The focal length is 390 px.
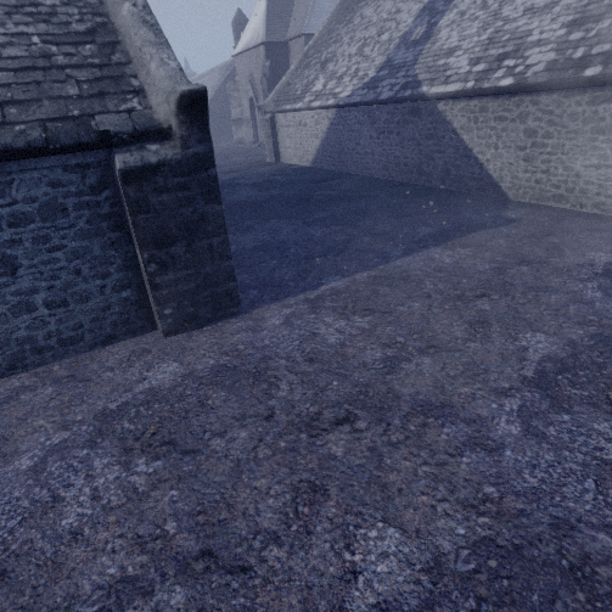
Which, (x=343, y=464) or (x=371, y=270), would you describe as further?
(x=371, y=270)

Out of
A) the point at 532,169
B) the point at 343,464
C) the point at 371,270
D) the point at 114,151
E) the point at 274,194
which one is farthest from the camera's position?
the point at 274,194

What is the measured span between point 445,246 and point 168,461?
21.5 ft

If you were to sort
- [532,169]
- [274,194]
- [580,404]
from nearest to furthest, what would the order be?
[580,404] < [532,169] < [274,194]

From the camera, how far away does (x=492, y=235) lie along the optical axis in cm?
833

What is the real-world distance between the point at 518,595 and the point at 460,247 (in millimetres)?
6323

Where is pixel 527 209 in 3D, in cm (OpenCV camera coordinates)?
(556, -246, 969)

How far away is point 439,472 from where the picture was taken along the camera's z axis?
3.45 metres

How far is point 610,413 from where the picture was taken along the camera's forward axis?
12.6ft

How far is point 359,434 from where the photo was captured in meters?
3.88

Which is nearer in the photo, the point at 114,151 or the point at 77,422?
the point at 77,422

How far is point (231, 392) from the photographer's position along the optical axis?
460 centimetres

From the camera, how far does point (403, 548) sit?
294 centimetres

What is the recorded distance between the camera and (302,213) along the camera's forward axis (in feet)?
37.7

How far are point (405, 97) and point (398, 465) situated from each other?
12.5 meters

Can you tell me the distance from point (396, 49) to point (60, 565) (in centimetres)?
1735

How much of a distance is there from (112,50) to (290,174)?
13.5 metres

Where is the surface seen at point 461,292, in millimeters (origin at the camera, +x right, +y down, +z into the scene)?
(2461, -242, 6203)

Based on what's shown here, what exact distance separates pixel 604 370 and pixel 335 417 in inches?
117

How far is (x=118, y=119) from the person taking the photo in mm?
4709

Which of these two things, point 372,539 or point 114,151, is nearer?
point 372,539

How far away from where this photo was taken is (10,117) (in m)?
4.34

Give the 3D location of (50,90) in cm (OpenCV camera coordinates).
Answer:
(-321, -272, 463)
